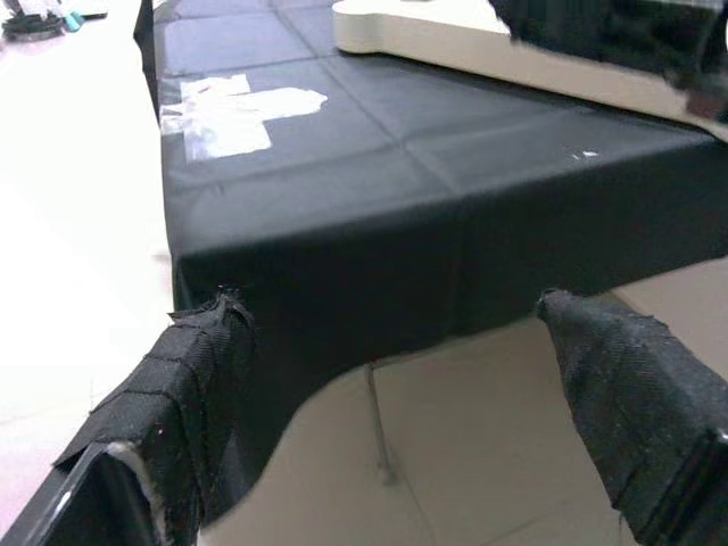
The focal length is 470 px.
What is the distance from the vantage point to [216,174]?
264mm

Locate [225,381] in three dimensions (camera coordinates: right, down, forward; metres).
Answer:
(-0.026, 0.020, 0.084)

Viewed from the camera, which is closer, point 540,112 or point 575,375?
point 575,375

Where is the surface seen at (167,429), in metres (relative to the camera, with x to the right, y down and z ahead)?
(-0.028, 0.022, 0.064)

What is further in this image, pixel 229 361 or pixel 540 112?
pixel 540 112

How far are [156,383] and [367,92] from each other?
32.2 centimetres

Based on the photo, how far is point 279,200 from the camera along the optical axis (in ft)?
0.798

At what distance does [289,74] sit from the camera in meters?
0.377

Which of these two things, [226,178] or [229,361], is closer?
[229,361]

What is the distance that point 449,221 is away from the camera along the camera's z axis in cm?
24.4

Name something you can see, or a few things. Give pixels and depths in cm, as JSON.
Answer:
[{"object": "draped cloth", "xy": [399, 182], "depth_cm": 25.6}]

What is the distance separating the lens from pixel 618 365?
0.251ft

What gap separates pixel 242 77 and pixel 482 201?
0.790 feet

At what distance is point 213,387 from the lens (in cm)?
7.8

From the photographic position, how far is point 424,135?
0.300 meters

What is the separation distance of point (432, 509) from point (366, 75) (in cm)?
71.6

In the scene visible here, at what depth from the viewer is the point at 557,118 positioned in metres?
0.314
